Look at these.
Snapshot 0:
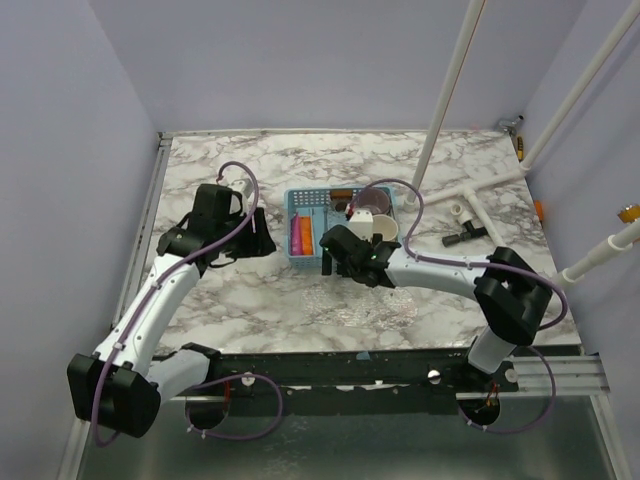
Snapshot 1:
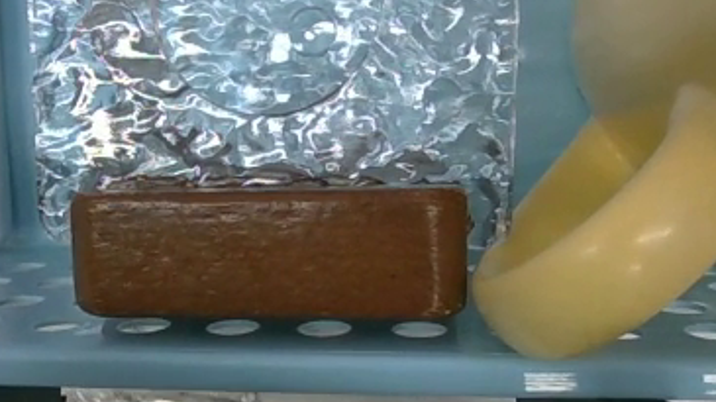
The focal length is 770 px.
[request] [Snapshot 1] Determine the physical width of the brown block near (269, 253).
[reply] The brown block near (269, 253): about 1.8 cm.
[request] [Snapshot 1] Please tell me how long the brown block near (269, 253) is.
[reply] It's about 5.6 cm long.
